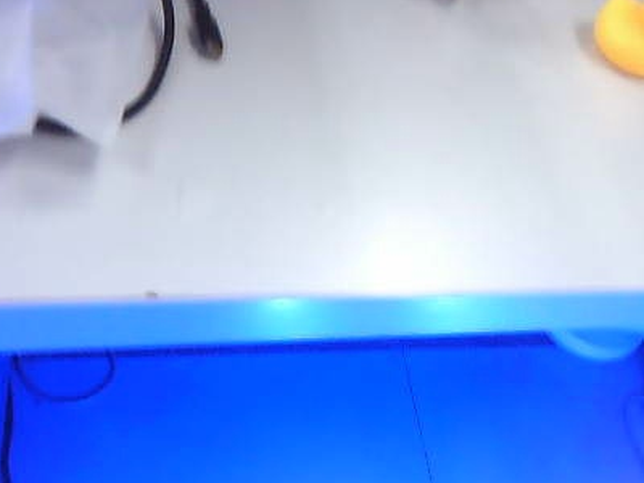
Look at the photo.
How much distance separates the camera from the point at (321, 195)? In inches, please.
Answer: Somewhere near 11.1in.
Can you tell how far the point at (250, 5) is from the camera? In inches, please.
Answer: I'd say 14.0in.
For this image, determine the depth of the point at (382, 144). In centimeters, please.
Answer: Its depth is about 30.6cm.
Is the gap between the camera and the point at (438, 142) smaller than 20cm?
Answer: Nope
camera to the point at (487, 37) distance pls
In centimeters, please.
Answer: That's 37.5cm.
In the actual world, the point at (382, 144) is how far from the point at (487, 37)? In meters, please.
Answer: Estimated: 0.112m.
